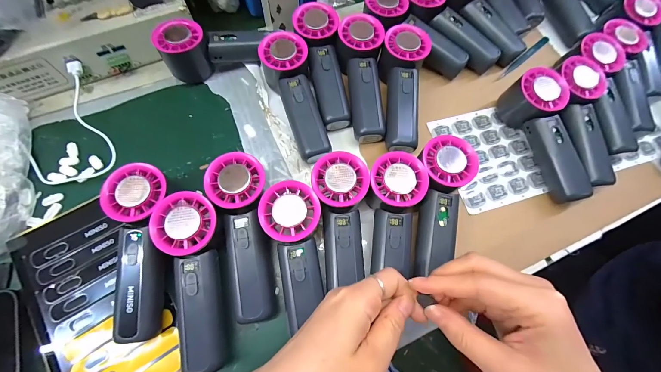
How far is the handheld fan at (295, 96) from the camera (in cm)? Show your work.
Edges: (275, 31), (316, 161)
True size ≈ 16.4 cm
Size in the image = √((316 - 275)² + (161 - 31)²) = 136 px
Focal length ≈ 280 px
Depth = focal length × true size / size in the image = 280 × 16.4 / 136 = 33.8 cm
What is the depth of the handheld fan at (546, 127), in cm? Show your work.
Edges: (531, 68), (563, 203)
True size ≈ 16.3 cm
Size in the image = √((563 - 531)² + (203 - 68)²) = 139 px
Depth = focal length × true size / size in the image = 280 × 16.3 / 139 = 32.8 cm
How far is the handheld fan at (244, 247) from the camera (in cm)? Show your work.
Edges: (227, 152), (266, 320)
True size ≈ 16.6 cm
Size in the image = √((266 - 227)² + (320 - 152)²) = 172 px
Depth = focal length × true size / size in the image = 280 × 16.6 / 172 = 27.0 cm
